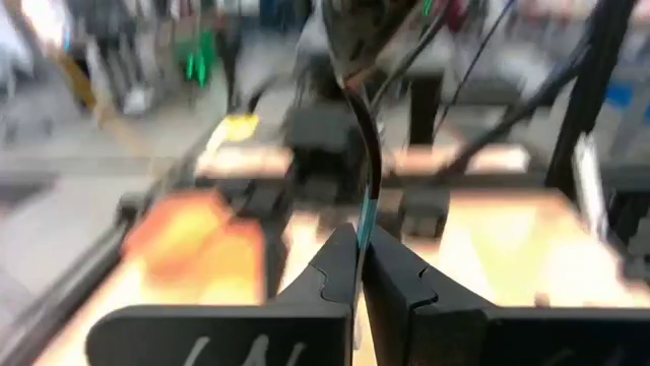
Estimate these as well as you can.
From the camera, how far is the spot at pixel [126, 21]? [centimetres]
354.8 centimetres.
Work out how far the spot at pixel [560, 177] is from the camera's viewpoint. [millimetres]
569 millimetres.
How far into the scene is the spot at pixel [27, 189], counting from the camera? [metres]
2.448 metres.
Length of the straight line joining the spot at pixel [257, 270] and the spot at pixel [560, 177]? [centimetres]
53.4 centimetres.
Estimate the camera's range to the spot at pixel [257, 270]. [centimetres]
46.3 centimetres.
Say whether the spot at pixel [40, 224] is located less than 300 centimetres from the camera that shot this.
Yes.
